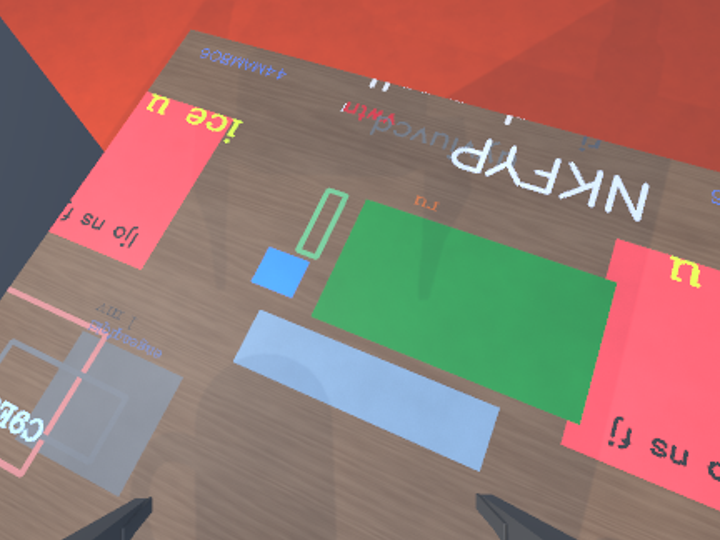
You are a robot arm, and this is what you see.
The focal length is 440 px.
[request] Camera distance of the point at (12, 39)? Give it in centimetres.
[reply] 48.7 cm or so.
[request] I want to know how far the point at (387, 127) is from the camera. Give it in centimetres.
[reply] Around 32.8 cm.
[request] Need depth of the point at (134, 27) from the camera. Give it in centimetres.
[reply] 131.6 cm or so.
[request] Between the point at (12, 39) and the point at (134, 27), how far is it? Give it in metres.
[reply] It's about 0.986 m.
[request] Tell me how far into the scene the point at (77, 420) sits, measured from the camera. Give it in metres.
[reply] 0.232 m.
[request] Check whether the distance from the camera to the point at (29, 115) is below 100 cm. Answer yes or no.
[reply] Yes.
